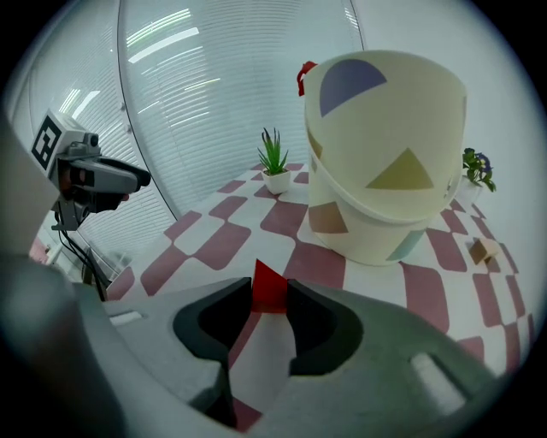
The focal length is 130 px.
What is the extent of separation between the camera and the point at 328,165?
106 mm

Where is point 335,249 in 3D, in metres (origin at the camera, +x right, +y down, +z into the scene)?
(0.077, 0.040, 0.146)

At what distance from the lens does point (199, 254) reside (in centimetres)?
17.6

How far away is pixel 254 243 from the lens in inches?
7.17

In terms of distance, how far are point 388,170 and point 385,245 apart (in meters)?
0.075

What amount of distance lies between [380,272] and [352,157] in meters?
0.129

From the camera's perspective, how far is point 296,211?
22.7cm

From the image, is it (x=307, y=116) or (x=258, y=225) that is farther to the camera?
(x=258, y=225)

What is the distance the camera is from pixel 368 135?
66 millimetres

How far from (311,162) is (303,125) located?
49.1cm

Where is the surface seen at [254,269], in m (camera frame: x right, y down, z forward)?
(-0.022, 0.064, 0.149)

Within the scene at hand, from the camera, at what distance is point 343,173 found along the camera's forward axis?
0.096 meters

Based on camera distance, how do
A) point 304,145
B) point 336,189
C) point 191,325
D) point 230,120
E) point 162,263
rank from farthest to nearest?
1. point 304,145
2. point 230,120
3. point 162,263
4. point 336,189
5. point 191,325

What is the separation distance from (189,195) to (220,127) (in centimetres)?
34.0

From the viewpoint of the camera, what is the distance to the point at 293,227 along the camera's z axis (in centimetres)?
19.7

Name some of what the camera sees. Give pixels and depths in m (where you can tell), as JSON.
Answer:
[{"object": "container", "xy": [389, 162]}, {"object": "small red block", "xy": [270, 281], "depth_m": 0.097}]

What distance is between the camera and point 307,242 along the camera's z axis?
0.556ft

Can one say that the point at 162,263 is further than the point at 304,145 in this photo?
No
